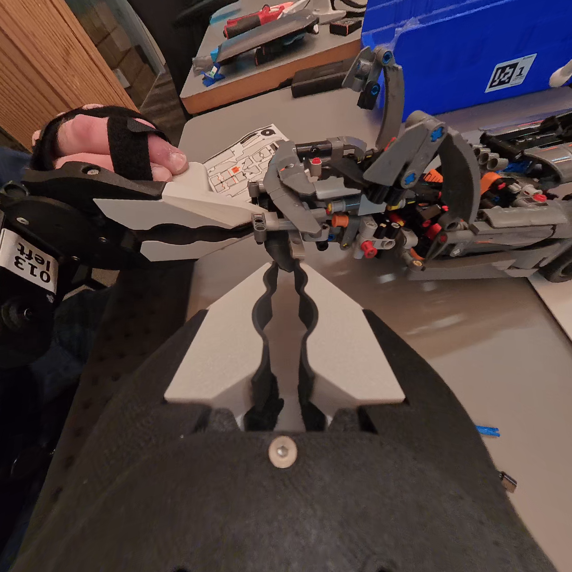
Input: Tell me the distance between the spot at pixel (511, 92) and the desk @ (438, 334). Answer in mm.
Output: About 354 mm apart.
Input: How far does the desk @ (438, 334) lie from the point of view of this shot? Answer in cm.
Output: Close to 20.0 cm.
